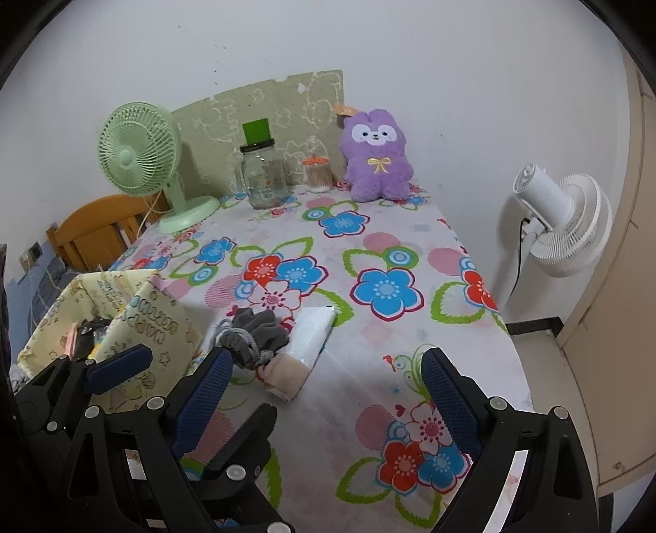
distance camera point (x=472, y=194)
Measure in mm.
571 millimetres
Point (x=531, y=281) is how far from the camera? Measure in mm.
741 millimetres
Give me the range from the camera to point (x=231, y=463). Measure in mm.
71 millimetres
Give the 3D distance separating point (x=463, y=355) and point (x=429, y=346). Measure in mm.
34 millimetres
